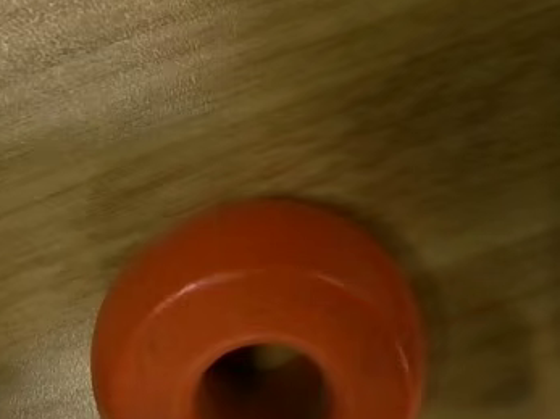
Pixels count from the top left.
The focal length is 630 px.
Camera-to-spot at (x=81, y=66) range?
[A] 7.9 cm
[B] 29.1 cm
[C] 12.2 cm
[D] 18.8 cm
[A]
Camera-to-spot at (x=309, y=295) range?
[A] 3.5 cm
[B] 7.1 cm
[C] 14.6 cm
[B]
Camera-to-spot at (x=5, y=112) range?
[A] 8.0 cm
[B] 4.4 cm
[A]
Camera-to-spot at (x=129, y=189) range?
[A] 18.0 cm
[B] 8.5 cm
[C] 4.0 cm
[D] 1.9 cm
[B]
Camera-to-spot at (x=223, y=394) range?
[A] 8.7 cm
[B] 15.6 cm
[A]
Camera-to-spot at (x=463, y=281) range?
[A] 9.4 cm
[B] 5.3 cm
[A]
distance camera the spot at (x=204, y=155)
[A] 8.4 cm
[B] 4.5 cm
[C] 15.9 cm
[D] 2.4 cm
[A]
